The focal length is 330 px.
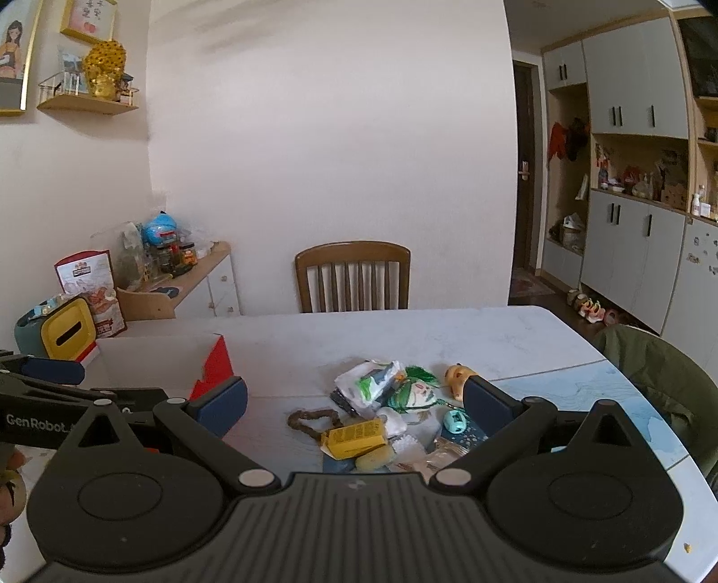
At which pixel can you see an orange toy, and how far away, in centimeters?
[456, 376], 48.4 centimeters

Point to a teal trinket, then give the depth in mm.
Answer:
[454,422], 420 mm

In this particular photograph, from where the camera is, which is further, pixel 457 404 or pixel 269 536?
pixel 457 404

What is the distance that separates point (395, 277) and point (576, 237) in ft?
6.874

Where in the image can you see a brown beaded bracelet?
(313, 419)

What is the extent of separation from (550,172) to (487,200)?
1938 millimetres

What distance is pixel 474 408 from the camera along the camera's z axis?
0.114 meters

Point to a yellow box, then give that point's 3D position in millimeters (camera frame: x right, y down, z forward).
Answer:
(355, 438), at (1, 169, 382)

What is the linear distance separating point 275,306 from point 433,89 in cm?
116.7

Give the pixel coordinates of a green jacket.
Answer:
(664, 377)

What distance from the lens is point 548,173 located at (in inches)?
103.13

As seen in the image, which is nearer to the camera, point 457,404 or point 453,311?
point 457,404

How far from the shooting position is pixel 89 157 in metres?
0.780

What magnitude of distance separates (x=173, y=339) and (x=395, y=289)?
99.3 centimetres

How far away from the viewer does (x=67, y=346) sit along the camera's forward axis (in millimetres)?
545

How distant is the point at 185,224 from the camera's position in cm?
131.3

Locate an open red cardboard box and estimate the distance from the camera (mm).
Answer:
(216, 366), 453 mm

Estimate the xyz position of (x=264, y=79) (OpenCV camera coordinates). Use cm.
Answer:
(-35.9, -87.8, 110.5)

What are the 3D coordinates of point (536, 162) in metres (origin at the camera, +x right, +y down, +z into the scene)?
(1.740, -1.314, 2.700)

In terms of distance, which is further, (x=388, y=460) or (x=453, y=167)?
(x=453, y=167)

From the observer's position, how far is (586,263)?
2.247m

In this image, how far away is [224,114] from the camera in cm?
114.8

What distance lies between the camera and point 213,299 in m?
1.135
